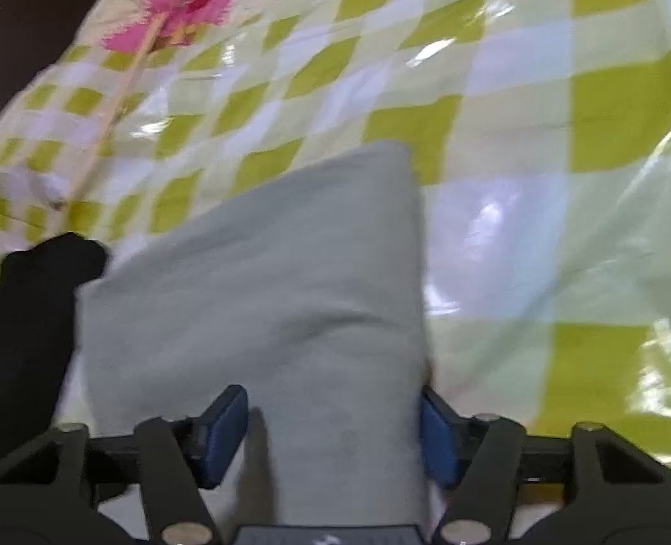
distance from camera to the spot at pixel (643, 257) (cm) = 12
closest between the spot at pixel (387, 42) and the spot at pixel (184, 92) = spot at pixel (387, 42)
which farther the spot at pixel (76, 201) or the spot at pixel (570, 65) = spot at pixel (76, 201)
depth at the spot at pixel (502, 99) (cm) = 19
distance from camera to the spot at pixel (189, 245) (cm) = 21
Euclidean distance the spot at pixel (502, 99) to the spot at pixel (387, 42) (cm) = 13
